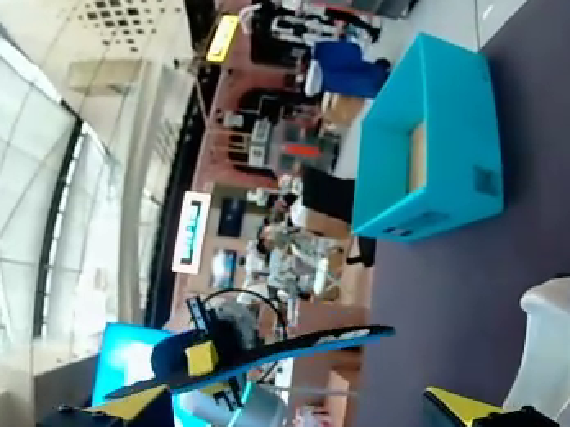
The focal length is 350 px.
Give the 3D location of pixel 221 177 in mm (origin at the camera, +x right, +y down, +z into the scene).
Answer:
(-1387, -816, 7552)

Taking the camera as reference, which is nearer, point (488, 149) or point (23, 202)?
point (488, 149)

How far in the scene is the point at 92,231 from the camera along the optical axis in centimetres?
575.1

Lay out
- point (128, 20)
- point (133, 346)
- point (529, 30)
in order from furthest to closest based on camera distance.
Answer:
1. point (128, 20)
2. point (133, 346)
3. point (529, 30)

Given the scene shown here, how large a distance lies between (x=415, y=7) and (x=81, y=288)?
6688mm

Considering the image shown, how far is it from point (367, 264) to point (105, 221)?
5.38 meters

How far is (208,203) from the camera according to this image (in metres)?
7.37

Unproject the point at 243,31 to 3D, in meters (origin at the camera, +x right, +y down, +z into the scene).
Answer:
(-0.811, -3.528, 5.971)

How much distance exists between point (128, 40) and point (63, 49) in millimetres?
1377

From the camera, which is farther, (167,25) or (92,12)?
(167,25)

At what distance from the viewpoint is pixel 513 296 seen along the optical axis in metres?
0.38

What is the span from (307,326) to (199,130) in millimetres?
5876

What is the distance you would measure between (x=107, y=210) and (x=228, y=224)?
2.58 meters

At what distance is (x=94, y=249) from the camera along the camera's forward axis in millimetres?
5751

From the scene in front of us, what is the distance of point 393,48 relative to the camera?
342.9cm

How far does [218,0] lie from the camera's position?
19.604ft

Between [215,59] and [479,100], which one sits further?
[215,59]

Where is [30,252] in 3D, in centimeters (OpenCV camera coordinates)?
(-432.4, 46.8, 467.9)

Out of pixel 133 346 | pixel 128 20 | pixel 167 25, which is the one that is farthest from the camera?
pixel 167 25

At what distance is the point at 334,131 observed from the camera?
5263 millimetres

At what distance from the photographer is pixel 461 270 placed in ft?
1.76

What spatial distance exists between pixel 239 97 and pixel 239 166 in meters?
1.55

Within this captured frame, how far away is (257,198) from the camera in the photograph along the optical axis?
720.0cm
